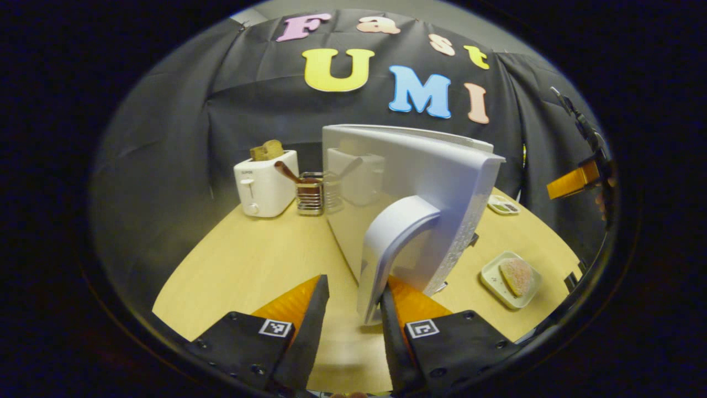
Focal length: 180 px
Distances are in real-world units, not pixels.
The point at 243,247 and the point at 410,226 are 38 centimetres apart.
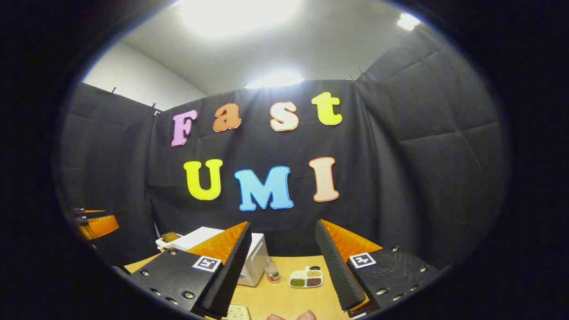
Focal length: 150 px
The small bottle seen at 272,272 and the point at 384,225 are 63 centimetres apart.
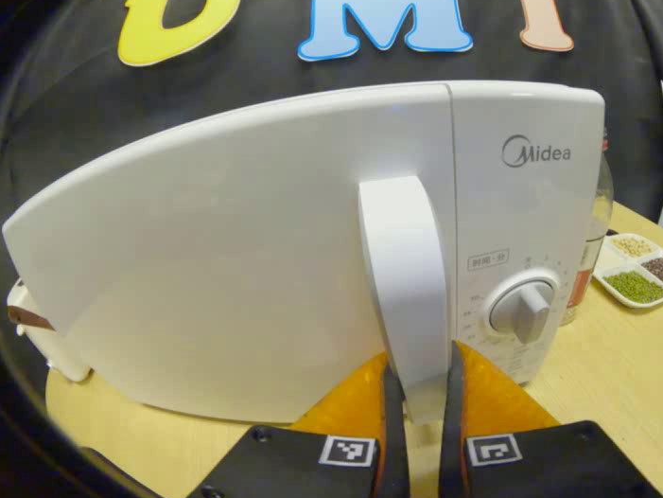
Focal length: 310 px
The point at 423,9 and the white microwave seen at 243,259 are 66 centimetres apart.
